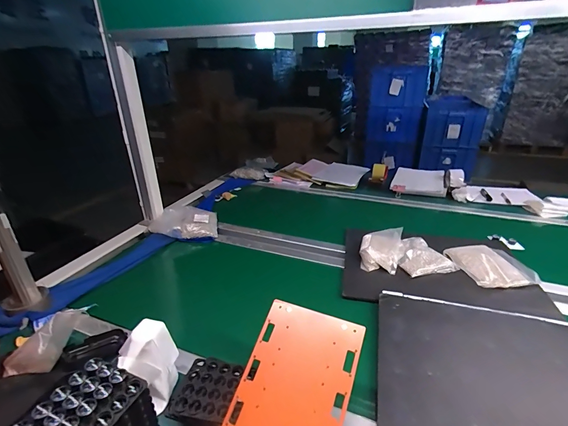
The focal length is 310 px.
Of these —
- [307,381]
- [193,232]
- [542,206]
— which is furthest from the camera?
[542,206]

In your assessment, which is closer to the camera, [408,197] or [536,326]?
[536,326]

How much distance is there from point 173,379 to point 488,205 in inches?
49.13

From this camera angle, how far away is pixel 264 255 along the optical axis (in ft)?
3.172

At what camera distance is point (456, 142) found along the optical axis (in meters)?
2.296

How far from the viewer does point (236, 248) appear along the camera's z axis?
100.1cm

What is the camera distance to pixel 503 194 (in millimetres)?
1314

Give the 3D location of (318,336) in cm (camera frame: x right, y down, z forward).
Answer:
(5.4, 19.8, 49.2)

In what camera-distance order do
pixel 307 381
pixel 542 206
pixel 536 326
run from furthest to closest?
1. pixel 542 206
2. pixel 536 326
3. pixel 307 381

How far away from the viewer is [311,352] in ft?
1.576

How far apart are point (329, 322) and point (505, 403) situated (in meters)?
0.324

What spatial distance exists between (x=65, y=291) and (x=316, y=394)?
0.711m

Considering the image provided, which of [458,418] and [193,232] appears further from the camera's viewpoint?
[193,232]

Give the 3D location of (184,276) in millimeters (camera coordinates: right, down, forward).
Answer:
(-308, 195, 954)

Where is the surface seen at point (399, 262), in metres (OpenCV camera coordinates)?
(0.319, 0.136, 0.854)

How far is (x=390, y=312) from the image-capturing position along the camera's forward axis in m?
0.702

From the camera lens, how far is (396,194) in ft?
4.356

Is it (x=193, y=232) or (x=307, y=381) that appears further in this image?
(x=193, y=232)

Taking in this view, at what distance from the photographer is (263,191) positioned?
57.09 inches

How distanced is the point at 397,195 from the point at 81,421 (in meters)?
1.245

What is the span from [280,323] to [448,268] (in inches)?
22.05

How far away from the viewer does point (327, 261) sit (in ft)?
2.960

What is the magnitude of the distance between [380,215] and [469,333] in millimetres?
695
